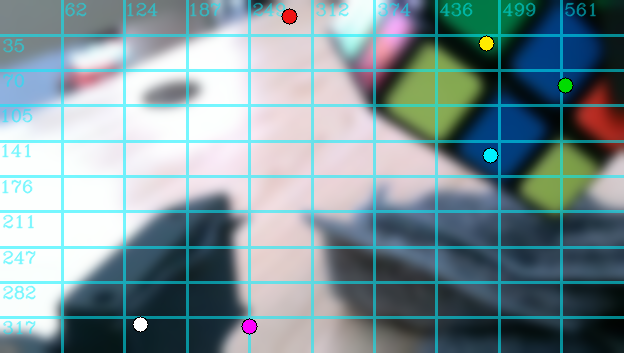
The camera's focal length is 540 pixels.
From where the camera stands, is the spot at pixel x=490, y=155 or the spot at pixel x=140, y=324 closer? The spot at pixel x=140, y=324.
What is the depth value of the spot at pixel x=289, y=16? It's about 62.6 cm away.
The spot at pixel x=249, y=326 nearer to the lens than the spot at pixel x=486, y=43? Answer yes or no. No.
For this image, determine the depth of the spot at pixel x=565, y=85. Roughly 10.2 cm.
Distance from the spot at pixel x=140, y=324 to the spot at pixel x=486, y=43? Around 7.5 cm.
